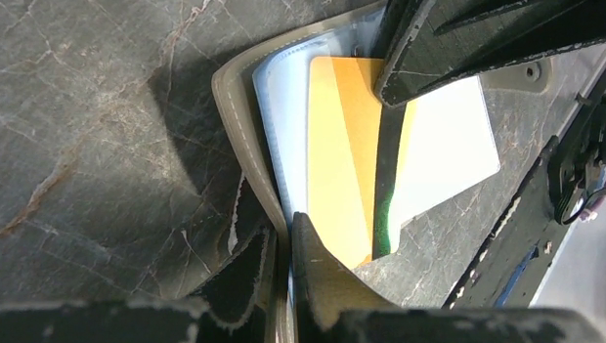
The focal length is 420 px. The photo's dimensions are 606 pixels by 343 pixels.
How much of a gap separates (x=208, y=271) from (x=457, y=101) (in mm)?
140

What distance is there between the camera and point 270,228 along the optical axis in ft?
0.418

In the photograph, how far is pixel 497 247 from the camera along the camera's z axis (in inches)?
12.12

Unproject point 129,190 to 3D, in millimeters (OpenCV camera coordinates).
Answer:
(-48, 5, 116)

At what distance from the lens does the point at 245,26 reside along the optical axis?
0.132 metres

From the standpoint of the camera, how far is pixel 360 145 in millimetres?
168

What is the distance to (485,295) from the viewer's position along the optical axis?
30.7cm

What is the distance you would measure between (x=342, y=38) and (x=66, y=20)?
0.092 metres

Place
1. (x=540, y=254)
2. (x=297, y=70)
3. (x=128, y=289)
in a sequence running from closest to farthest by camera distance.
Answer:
(x=128, y=289)
(x=297, y=70)
(x=540, y=254)

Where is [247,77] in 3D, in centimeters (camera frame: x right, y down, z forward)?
(-1.7, -2.9, 13.2)

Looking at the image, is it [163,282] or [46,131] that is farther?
[163,282]

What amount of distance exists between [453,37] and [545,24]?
0.029 meters

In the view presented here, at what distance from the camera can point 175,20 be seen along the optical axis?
116 mm

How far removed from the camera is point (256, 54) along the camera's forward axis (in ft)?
0.440

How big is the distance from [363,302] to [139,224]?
0.073 metres

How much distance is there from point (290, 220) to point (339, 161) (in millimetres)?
37

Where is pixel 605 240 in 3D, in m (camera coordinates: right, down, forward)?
(0.386, 0.089, 0.547)

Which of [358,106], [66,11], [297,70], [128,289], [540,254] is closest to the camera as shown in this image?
[66,11]

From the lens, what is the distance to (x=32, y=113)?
0.317 ft

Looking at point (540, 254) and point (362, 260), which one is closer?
point (362, 260)

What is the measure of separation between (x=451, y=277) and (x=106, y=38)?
0.771ft

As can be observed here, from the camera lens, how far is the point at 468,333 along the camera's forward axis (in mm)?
32

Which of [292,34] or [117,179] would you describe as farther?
[292,34]
